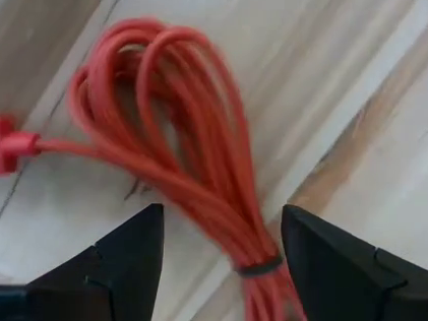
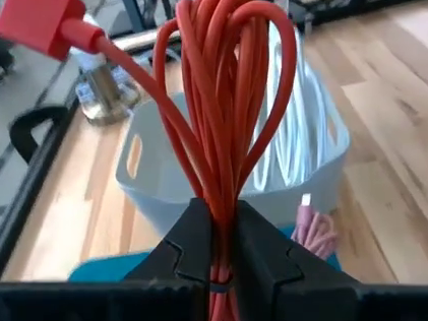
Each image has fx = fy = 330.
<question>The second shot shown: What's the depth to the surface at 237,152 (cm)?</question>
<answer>9.4cm</answer>
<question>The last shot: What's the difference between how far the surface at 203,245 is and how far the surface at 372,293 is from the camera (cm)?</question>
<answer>3.8cm</answer>
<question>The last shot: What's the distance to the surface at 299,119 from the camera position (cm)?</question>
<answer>30.7cm</answer>
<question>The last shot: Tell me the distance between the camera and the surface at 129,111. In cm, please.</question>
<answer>50.9cm</answer>
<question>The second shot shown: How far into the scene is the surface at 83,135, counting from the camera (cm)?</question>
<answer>50.0cm</answer>
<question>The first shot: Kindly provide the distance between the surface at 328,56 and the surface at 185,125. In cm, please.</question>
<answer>5.2cm</answer>
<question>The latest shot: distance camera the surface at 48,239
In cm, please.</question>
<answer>35.5cm</answer>
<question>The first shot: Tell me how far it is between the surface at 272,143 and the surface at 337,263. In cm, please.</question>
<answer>5.1cm</answer>
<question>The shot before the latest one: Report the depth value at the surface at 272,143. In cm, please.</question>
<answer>11.4cm</answer>
